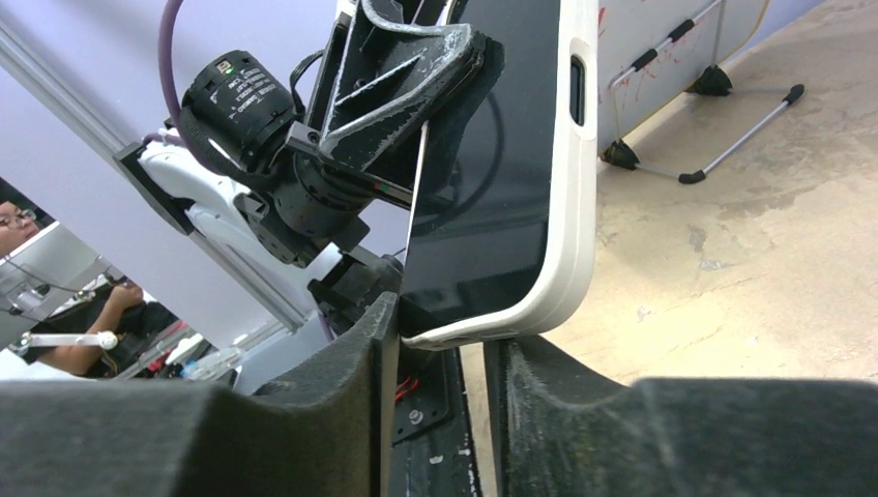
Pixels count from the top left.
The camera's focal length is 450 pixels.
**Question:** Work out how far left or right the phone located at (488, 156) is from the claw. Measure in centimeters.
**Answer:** 1.2 to the right

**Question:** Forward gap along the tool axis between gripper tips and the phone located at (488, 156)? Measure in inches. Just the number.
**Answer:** 0.5

